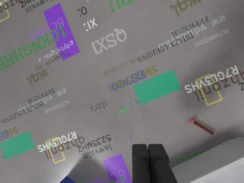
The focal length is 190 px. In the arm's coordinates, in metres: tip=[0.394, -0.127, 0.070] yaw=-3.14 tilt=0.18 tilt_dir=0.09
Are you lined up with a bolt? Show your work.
Bolt: at (201, 126)
Going straight down, the gripper lands at: (153, 137)
Error right in the picture ≈ 0.044 m
Error up in the picture ≈ 0.014 m
Picture right, in the arm's axes = (cos(yaw), sin(yaw)) = (cos(-3.14), sin(-3.14)) = (-1.000, -0.002)
Picture up, in the arm's axes = (-sin(yaw), cos(yaw)) = (0.002, -1.000)
Move = error right · picture right + error up · picture up = 0.044 · (-1.000, -0.002) + 0.014 · (0.002, -1.000) = (-0.044, -0.014) m
Goal = tip + move = (0.394, -0.127) + (-0.044, -0.014) = (0.350, -0.141) m
Distance to move = √((-0.044)² + (-0.014)²) = 0.046 m
Lined up (within 0.02 m)? 0.046 ≥ 0.02, so no
